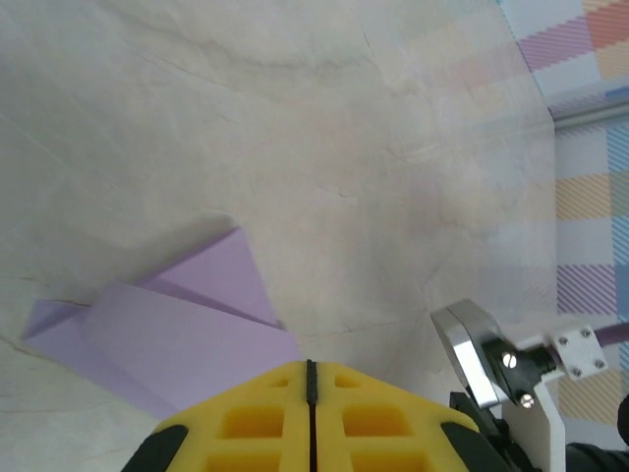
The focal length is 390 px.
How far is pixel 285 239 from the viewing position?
0.195 meters

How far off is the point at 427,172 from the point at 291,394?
27.6 centimetres

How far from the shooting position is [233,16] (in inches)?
7.05

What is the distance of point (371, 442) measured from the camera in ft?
0.194

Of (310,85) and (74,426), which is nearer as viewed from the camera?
(74,426)

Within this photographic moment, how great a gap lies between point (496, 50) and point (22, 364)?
0.572m

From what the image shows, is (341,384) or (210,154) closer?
(341,384)

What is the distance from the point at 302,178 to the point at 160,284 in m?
0.095

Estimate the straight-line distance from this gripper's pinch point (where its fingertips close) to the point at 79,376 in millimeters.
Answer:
81

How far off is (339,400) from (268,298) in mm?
116

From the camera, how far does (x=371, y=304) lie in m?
0.246

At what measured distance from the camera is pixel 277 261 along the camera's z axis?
190mm

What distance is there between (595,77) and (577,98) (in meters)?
0.057

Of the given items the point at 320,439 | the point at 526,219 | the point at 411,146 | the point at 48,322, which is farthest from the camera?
the point at 526,219

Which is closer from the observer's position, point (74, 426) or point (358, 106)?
point (74, 426)

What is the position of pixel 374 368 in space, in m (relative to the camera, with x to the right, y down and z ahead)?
(0.042, 0.083, 0.245)

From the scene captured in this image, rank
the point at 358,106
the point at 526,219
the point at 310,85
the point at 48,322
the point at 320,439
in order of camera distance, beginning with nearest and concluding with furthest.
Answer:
the point at 320,439
the point at 48,322
the point at 310,85
the point at 358,106
the point at 526,219

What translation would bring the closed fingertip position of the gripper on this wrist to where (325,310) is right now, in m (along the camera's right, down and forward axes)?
(0.008, 0.005, 0.121)

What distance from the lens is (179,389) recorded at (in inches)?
5.83

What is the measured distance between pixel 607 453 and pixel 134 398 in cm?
22.8

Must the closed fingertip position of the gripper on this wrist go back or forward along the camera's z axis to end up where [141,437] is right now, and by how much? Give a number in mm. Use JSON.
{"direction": "forward", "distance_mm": 44}

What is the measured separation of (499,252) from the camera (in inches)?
17.43

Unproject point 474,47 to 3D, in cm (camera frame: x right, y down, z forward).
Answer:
(18.4, -21.2, 42.7)

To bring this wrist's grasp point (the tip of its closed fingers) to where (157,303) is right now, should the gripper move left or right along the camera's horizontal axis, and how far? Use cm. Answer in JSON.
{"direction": "left", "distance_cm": 5.7}

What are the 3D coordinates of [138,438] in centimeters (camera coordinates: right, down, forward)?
(-6.1, 7.1, 13.5)

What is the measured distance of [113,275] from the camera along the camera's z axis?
5.24 inches

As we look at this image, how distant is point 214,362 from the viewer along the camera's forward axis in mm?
160
